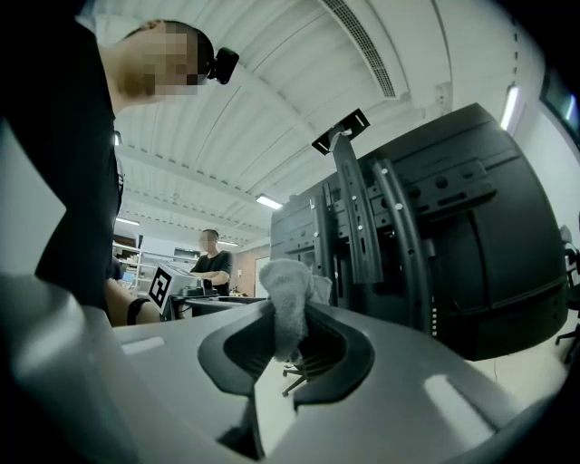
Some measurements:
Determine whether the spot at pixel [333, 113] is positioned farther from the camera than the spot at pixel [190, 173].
no
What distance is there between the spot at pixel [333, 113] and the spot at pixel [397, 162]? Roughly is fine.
1.44 meters
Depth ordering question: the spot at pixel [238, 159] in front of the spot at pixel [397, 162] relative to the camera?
no
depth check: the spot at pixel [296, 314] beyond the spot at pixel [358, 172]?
no
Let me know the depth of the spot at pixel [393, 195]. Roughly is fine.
0.24 meters
